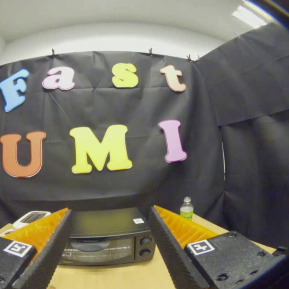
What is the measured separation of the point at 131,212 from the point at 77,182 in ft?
1.38

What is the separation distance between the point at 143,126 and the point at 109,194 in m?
0.54

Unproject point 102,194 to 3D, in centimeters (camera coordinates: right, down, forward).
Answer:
(-22.5, 32.5, 81.7)

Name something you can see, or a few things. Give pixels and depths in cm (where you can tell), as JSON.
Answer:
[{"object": "small clear bottle", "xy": [186, 209]}, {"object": "toaster oven", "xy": [106, 241], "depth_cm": 35.0}, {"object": "pale wooden tabletop", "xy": [116, 287]}]

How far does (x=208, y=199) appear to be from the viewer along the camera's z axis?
1.04 metres

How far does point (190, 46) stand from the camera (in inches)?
59.79

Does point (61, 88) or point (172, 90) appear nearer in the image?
point (61, 88)

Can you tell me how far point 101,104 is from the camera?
39.70 inches

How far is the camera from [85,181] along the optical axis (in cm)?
81.8

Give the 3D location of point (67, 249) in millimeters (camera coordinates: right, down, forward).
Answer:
(-211, 366, 328)

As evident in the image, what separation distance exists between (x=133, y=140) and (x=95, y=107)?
0.36 metres

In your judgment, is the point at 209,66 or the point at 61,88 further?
the point at 209,66

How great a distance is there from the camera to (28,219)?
0.46 m

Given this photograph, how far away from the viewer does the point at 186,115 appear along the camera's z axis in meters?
1.15

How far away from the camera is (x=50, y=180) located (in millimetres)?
752

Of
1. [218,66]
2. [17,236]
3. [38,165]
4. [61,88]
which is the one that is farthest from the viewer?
[218,66]

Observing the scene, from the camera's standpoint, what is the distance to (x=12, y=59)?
873 mm

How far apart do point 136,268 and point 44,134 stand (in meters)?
0.93
